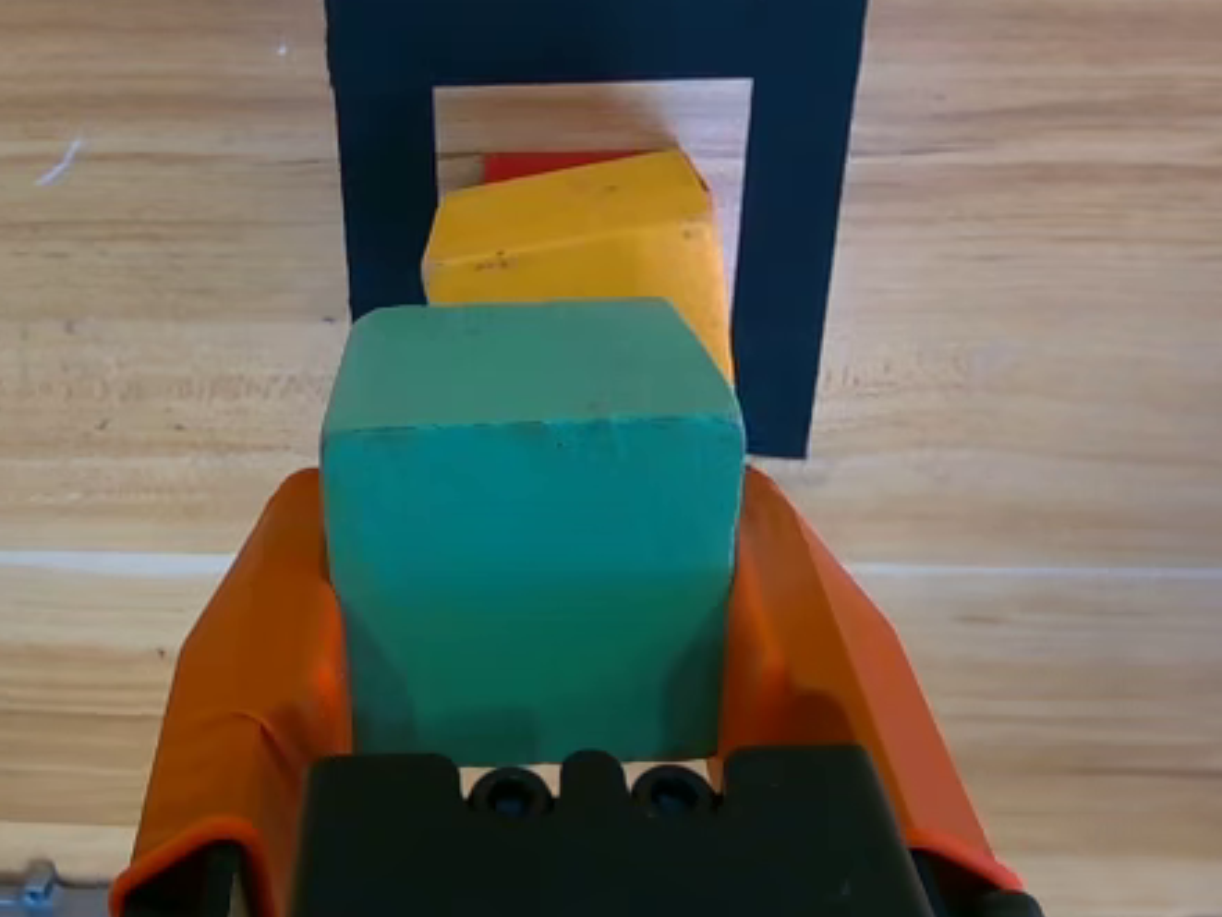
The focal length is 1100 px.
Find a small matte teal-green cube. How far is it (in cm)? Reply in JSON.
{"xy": [536, 464], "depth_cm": 10.7}
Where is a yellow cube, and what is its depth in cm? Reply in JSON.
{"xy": [622, 228], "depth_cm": 16.5}
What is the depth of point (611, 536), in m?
0.110
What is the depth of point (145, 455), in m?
0.257
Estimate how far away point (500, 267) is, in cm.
16.3
